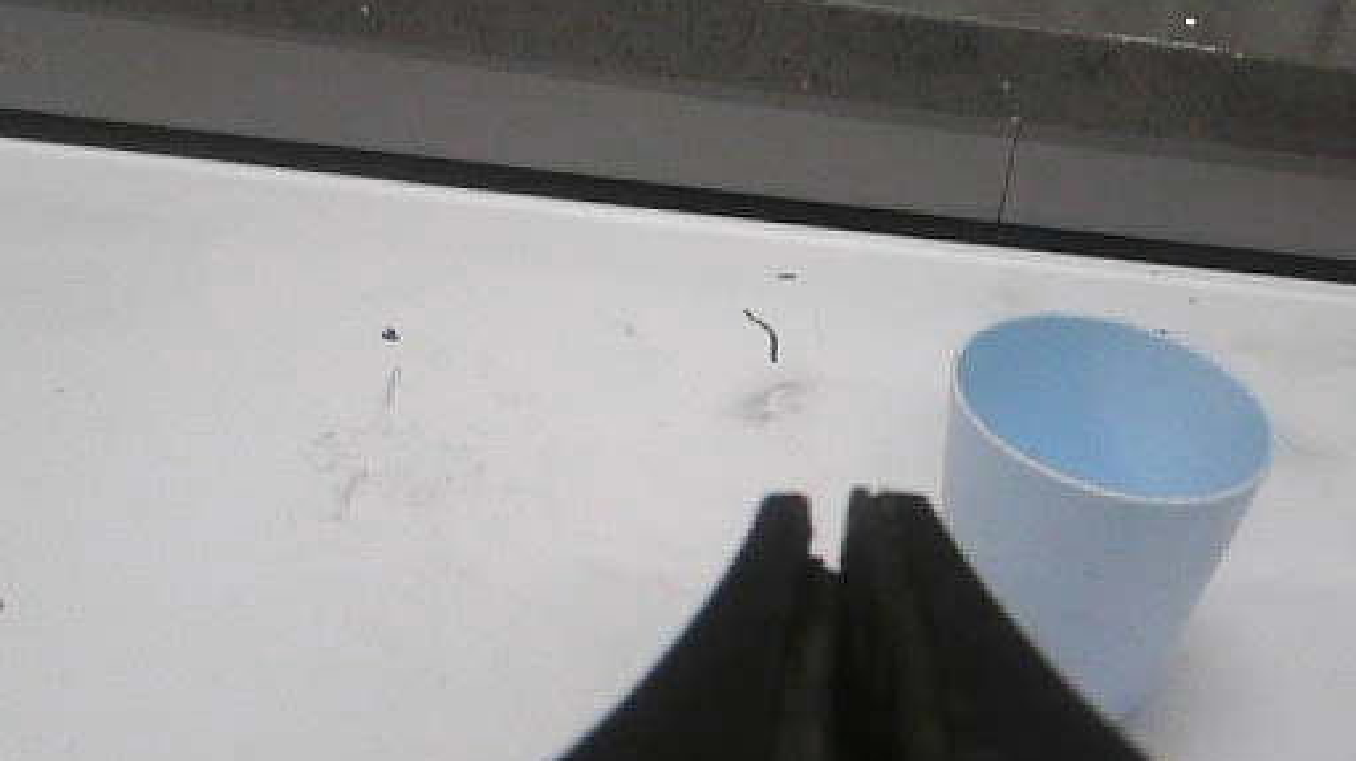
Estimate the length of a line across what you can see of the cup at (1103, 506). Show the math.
Actual size ≈ 6.9 cm
Edge pixels: (948, 422), (1216, 567)
Size in the image = sqrt((1216 - 948)^2 + (567 - 422)^2) = 305 px
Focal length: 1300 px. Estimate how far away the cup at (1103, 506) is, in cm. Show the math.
Distance from the camera = focal length * actual size / size in the image = 1300 * 6.9 / 305 = 29.4 cm
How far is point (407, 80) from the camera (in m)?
0.514
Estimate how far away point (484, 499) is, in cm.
36.9
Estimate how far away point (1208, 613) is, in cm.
37.0
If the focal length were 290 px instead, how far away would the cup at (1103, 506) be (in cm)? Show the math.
Distance from the camera = focal length * actual size / size in the image = 290 * 6.9 / 305 = 6.6 cm
